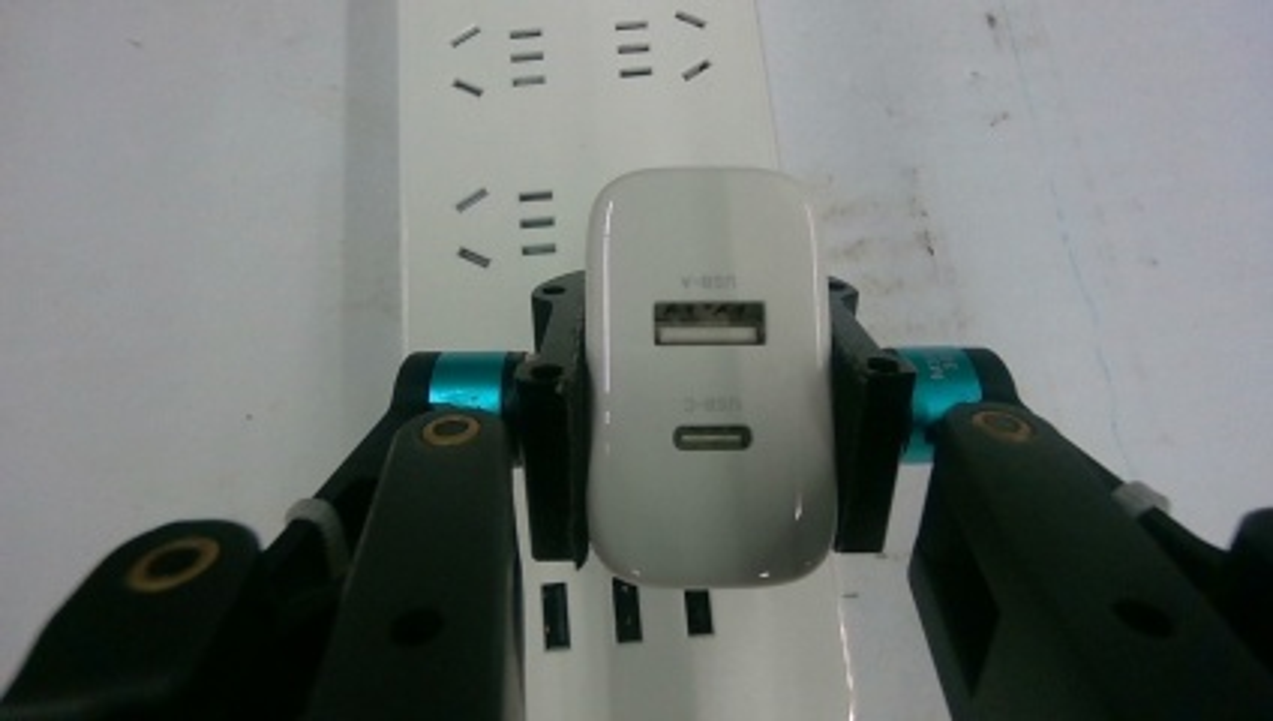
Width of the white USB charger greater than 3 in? No
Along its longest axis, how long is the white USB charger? 2.4 in
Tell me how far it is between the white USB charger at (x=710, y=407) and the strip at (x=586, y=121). 3.5 in
